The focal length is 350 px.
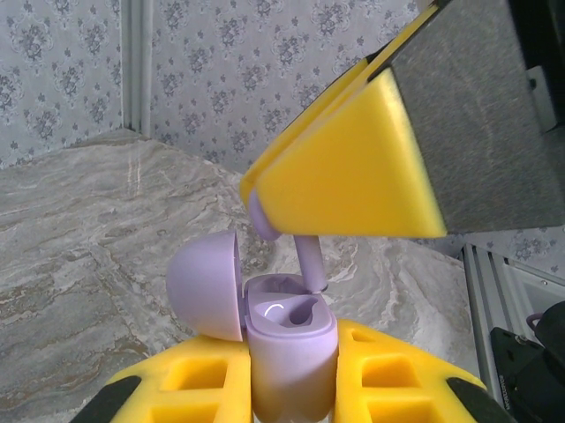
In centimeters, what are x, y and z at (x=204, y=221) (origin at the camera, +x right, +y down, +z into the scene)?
(-11.5, 1.5, 52.2)

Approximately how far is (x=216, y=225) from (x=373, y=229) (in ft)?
1.557

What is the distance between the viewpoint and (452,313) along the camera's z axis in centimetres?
48.1

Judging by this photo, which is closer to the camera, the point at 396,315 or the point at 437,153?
the point at 437,153

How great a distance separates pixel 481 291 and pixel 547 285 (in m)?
0.163

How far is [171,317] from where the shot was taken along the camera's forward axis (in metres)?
0.369

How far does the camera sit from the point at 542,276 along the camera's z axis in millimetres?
620

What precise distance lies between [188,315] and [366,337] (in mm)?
41

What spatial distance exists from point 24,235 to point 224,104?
16.90 inches

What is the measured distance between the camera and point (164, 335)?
0.350 meters

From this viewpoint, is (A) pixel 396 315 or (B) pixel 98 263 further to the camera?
(A) pixel 396 315

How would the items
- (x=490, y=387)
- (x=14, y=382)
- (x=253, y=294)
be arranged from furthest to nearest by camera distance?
(x=490, y=387) → (x=14, y=382) → (x=253, y=294)

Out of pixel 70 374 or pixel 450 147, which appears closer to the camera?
pixel 450 147

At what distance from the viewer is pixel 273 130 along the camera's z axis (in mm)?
697

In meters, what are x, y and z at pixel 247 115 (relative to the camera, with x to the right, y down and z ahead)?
(-0.067, -0.195, 0.699)

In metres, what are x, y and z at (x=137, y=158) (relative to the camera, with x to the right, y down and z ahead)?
(-0.263, -0.098, 0.632)

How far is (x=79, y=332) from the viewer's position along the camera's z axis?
0.331 m

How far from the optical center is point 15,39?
0.487 meters

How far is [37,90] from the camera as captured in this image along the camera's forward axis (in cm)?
54.6

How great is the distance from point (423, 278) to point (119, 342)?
42.6 cm

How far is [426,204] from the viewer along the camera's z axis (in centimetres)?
5.7

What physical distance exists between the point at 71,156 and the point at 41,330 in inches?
14.08

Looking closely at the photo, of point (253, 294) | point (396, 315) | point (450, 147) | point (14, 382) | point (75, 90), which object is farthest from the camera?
point (75, 90)
